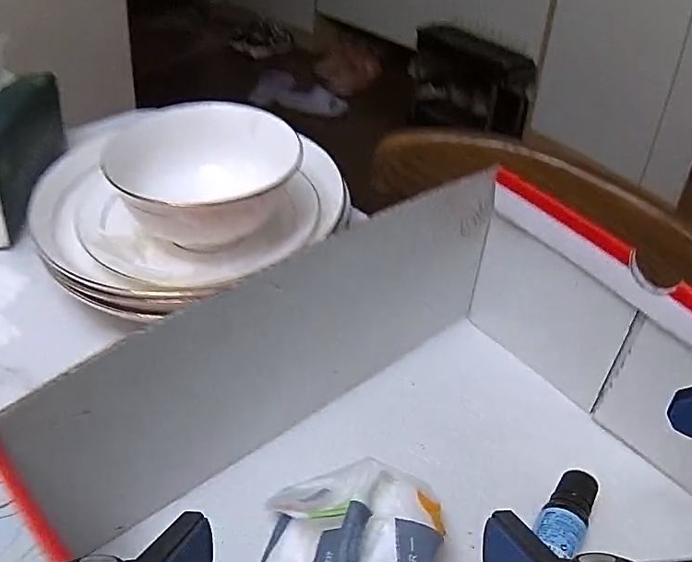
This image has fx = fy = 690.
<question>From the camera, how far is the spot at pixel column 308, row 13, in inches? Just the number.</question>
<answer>103.9</answer>
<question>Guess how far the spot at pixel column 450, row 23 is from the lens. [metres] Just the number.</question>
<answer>2.145</answer>
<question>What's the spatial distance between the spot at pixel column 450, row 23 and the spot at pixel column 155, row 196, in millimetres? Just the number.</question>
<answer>1967</answer>
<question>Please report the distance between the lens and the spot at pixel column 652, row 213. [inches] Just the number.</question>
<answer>19.3</answer>
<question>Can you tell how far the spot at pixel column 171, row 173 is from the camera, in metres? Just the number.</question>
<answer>0.413</answer>
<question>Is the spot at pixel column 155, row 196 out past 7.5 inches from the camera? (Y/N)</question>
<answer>Y.</answer>
